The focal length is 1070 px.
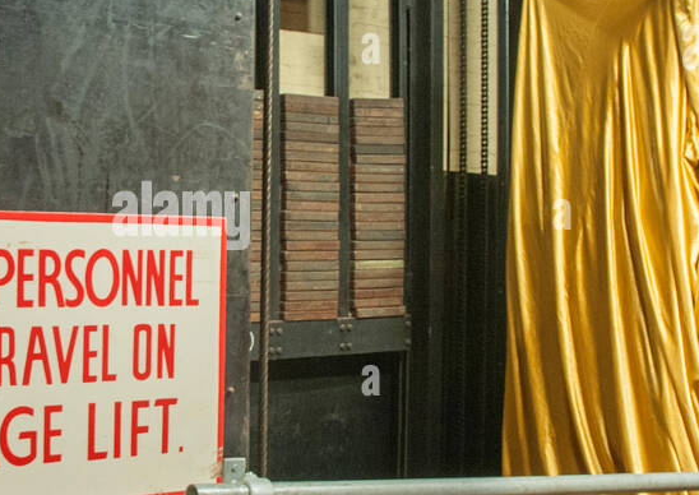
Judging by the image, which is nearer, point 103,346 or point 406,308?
point 103,346

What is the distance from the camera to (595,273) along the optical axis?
4.65 m

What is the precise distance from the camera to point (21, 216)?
1841 mm

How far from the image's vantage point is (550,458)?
15.4 ft

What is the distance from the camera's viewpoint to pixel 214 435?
82.0 inches

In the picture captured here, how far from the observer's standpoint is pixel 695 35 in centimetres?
447

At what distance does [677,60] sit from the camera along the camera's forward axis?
448cm

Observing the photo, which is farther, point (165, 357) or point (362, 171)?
point (362, 171)

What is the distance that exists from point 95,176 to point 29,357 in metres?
0.36

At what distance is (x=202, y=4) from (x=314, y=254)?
2482 millimetres

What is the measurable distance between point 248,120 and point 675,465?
294 cm

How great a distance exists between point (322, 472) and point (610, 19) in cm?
228

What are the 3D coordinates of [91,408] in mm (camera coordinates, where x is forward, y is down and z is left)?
(1907, 295, 470)

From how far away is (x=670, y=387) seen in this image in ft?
14.6

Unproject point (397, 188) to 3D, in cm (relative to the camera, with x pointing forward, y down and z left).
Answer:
(484, -26, -20)

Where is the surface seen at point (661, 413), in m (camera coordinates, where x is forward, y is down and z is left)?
(4.48, 0.66, -1.21)

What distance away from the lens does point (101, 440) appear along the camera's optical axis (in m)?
1.92

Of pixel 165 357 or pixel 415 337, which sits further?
pixel 415 337

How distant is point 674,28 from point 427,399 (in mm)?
1906

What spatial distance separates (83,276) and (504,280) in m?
3.86

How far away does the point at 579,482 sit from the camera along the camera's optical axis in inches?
89.6
